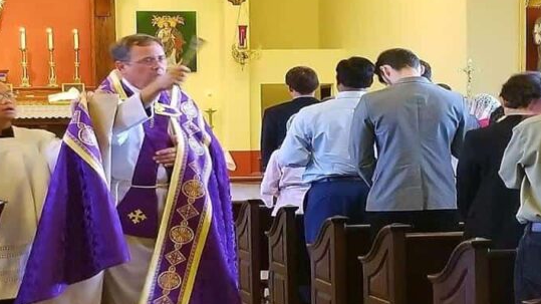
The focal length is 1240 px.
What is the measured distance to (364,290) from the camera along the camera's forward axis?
21.0 feet

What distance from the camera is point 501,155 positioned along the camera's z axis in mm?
5282

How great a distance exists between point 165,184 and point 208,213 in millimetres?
237

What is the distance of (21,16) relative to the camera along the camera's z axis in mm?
16462

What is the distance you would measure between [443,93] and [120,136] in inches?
70.4

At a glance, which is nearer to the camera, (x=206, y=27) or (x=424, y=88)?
(x=424, y=88)

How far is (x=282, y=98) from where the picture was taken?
693 inches

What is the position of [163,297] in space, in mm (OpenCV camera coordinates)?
(-471, 640, 5477)

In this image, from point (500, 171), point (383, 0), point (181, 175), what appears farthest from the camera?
point (383, 0)

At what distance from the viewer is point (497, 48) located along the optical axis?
40.7ft

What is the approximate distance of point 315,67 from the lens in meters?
17.2

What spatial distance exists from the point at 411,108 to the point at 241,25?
10.8 metres

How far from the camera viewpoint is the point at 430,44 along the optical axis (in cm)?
1357

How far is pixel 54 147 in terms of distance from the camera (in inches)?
219

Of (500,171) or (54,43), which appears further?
(54,43)

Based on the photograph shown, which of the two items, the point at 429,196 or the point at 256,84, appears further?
the point at 256,84

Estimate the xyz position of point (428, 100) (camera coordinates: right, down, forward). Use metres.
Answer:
(0.81, -0.26, 6.32)

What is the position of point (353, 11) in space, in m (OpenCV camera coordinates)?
(1.13, -1.91, 16.84)

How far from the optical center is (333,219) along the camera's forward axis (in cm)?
682

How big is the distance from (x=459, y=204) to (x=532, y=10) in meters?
7.31

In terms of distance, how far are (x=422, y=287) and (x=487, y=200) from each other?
86 centimetres

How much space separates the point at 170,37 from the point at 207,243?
11.8 m

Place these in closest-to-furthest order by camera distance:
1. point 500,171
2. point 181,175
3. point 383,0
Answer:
point 500,171, point 181,175, point 383,0
